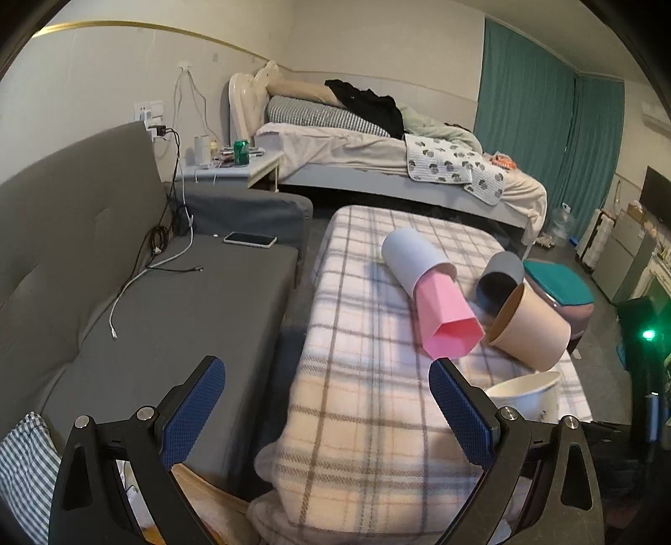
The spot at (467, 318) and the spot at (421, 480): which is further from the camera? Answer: the spot at (467, 318)
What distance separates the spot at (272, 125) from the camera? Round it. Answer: 132 cm
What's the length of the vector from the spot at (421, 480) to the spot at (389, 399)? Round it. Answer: 8 cm
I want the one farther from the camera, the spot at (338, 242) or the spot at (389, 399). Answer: the spot at (338, 242)
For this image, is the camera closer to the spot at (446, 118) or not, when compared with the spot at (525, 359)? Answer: no
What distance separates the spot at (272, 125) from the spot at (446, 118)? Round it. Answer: 205 cm
